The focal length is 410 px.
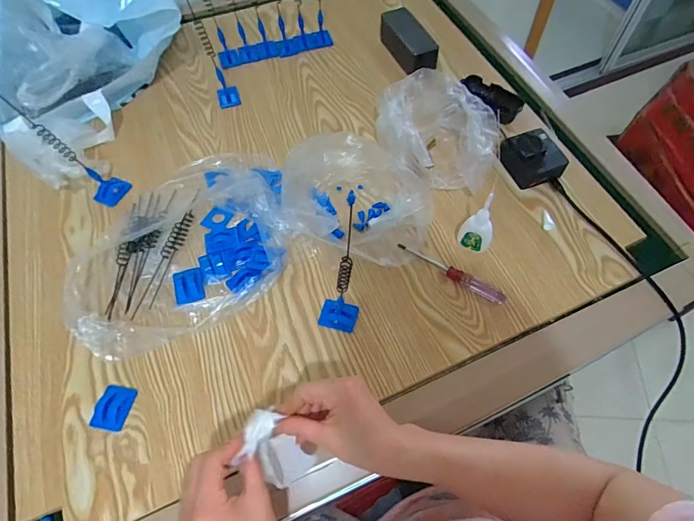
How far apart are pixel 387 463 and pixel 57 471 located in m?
0.34

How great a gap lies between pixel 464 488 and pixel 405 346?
6.39 inches

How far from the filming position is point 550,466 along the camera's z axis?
1.181ft

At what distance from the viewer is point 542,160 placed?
22.05 inches

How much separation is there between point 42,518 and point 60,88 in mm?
551

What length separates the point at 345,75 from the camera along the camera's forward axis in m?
0.73

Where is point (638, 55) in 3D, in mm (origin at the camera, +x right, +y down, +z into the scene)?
(1239, -870, 1631)

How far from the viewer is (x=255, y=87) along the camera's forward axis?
72.1 cm

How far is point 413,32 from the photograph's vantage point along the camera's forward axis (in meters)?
0.69

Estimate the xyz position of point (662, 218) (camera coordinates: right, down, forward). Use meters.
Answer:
(0.448, -0.060, 0.541)

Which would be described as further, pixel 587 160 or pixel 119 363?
pixel 587 160

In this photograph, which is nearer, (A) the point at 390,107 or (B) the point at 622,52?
(A) the point at 390,107

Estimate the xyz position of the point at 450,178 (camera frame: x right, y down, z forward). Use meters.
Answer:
(0.152, -0.120, 0.581)

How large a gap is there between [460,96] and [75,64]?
56.3 centimetres

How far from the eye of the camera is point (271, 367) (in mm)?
480

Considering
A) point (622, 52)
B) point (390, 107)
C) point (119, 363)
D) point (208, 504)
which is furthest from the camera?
point (622, 52)

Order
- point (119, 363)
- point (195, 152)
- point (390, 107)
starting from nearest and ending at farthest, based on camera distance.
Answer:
point (119, 363), point (390, 107), point (195, 152)

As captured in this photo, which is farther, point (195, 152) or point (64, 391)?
point (195, 152)

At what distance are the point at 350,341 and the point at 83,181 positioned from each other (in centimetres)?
46.5

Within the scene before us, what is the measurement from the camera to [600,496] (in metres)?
0.35

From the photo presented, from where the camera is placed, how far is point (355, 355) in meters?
0.48

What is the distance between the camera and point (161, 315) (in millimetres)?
520

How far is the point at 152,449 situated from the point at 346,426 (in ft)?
0.75
